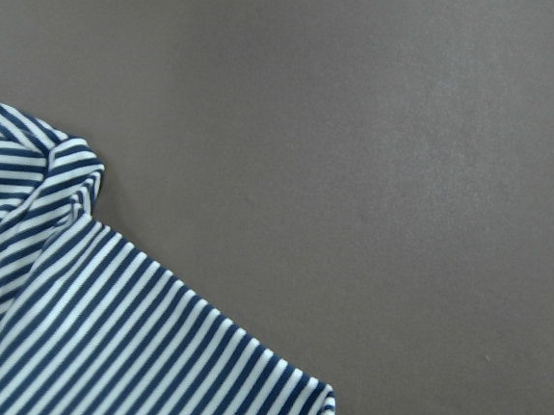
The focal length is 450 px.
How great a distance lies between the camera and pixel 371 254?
176 mm

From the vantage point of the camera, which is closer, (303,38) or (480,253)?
(480,253)

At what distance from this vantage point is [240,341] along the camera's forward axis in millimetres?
169

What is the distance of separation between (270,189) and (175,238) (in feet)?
0.14

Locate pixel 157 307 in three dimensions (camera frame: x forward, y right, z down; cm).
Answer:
(17.6, -4.7, 3.9)

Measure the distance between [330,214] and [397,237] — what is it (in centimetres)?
2.8

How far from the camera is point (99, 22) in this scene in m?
0.22

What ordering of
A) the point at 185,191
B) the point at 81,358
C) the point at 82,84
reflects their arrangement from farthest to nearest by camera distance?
the point at 82,84 → the point at 185,191 → the point at 81,358

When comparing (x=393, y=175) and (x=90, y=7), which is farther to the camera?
(x=90, y=7)

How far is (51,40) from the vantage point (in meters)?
0.22

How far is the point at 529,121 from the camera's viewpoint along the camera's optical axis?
0.19 meters

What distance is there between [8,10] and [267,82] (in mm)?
141

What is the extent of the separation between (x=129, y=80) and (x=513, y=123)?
6.76 inches

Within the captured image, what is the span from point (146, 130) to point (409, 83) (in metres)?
0.12

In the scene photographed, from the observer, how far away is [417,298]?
0.557 feet

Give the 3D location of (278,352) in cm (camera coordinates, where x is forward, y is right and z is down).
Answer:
(16.9, 0.1, 5.5)

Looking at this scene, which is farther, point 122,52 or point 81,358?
point 122,52

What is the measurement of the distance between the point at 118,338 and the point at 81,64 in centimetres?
13.0

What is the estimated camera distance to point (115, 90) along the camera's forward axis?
0.21 meters

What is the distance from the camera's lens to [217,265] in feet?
0.59

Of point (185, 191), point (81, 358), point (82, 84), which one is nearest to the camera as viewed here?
point (81, 358)

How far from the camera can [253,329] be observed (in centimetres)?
17.2

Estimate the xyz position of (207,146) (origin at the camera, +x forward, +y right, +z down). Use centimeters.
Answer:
(19.6, -3.0, -2.7)
